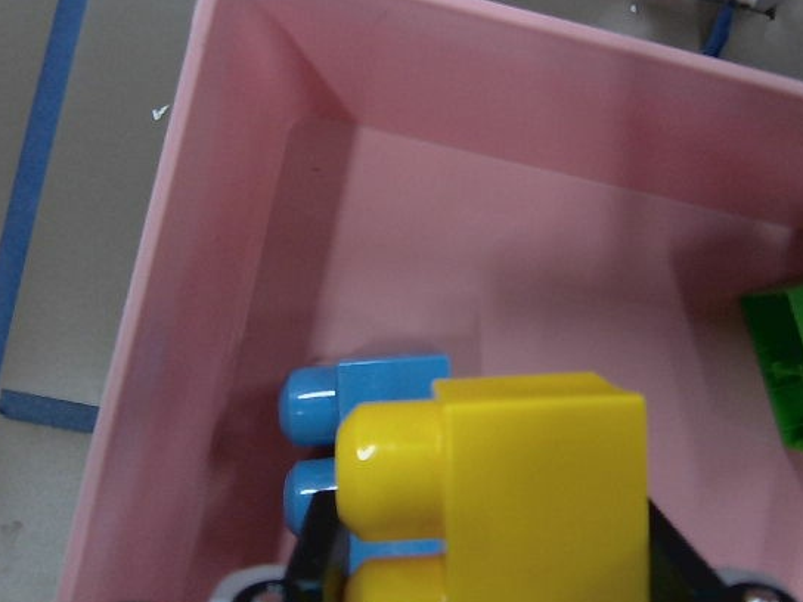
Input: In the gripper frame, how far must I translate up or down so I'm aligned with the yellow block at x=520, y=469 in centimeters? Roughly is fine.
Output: up by 2
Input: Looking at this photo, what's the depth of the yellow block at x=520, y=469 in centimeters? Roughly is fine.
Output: 14
